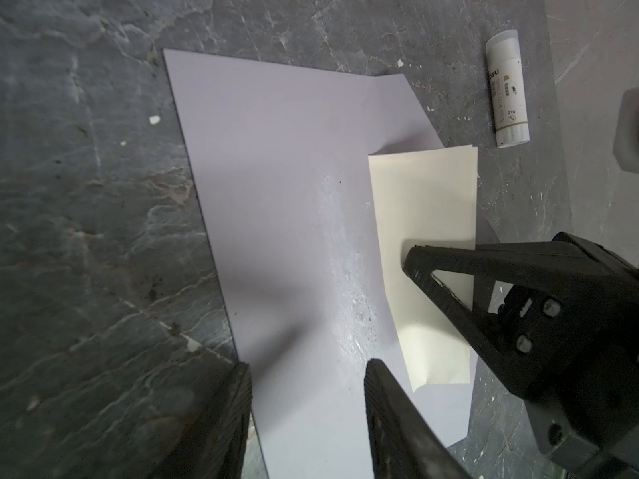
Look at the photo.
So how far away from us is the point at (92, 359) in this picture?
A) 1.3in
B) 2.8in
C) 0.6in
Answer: B
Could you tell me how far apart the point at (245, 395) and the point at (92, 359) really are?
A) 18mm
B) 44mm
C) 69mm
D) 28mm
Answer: B
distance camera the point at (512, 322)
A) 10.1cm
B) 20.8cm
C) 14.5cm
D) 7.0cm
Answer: C
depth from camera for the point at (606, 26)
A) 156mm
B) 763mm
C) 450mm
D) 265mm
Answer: C
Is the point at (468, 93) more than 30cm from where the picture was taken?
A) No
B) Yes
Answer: A
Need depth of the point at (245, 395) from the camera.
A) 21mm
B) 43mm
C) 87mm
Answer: C
